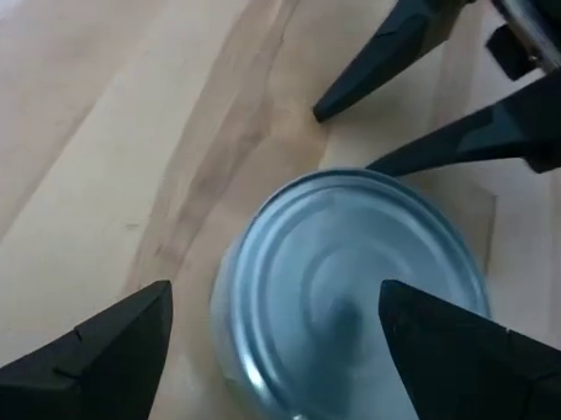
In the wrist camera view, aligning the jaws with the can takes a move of 2 cm right and 1 cm up.
